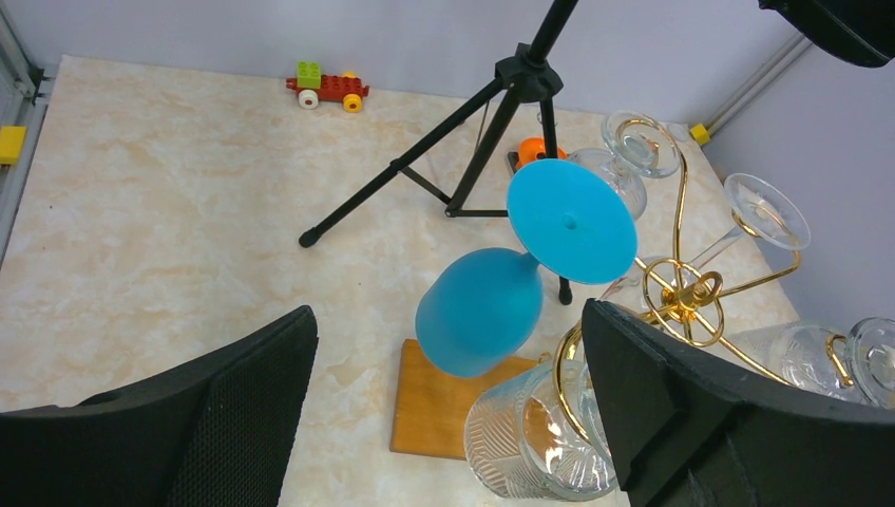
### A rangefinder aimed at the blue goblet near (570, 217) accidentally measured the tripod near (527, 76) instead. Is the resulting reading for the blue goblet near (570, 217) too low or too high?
too high

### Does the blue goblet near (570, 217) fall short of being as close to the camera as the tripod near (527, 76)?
no

